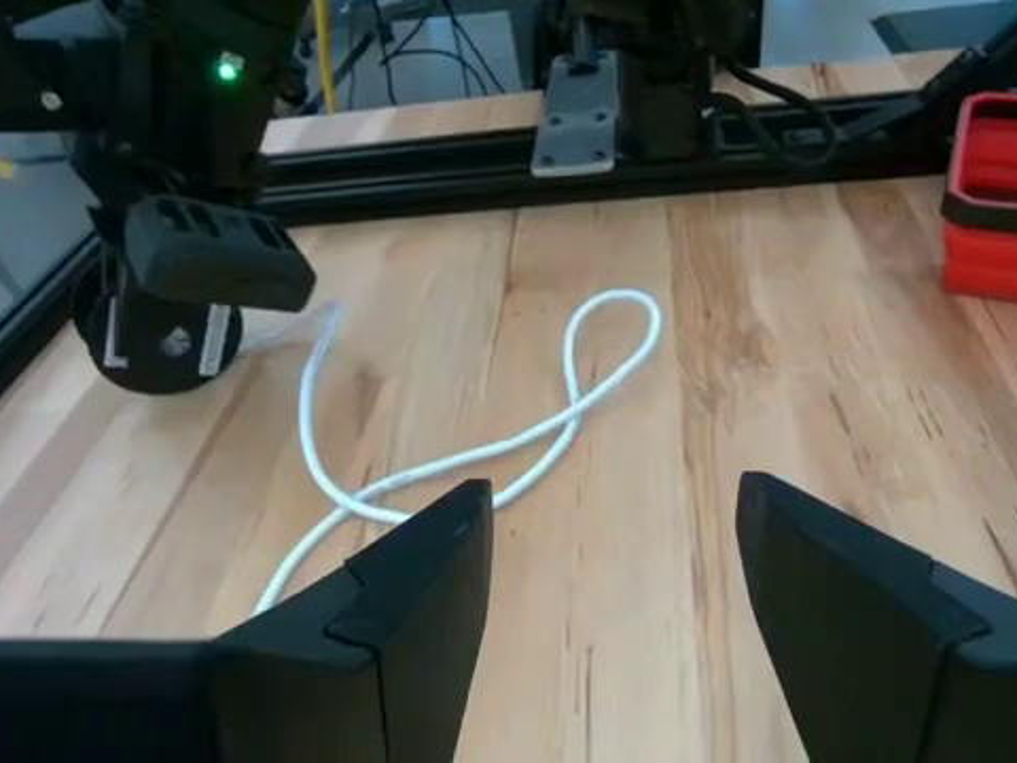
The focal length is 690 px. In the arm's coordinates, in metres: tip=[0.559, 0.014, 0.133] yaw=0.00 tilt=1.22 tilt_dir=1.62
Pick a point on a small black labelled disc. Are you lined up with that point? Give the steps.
Small black labelled disc: at (181, 338)
Going straight down, the gripper lands: below the image
Gap right in the image ≈ -0.202 m
Gap up in the image ≈ 0.190 m
Image right, in the arm's axes = (cos(yaw), sin(yaw)) = (cos(0.00), sin(0.00)) = (1.000, 0.000)
Image up, in the arm's axes = (-sin(yaw), cos(yaw)) = (0.000, 1.000)
Move = gap right × image right + gap up × image up = -0.202 × (1.000, 0.000) + 0.190 × (0.000, 1.000) = (-0.202, 0.190) m
New position = tip + move = (0.559, 0.014) + (-0.202, 0.190) = (0.357, 0.204) m
Distance to move = √((-0.202)² + 0.190²) = 0.277 m
Lined up (within 0.02 m)? 0.277 ≥ 0.02, so no
